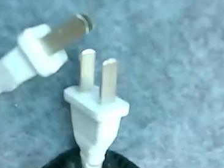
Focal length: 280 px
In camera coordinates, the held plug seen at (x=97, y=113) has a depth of 0.090 m.
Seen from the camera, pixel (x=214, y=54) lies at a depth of 0.106 m.
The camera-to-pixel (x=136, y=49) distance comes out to 0.103 m.
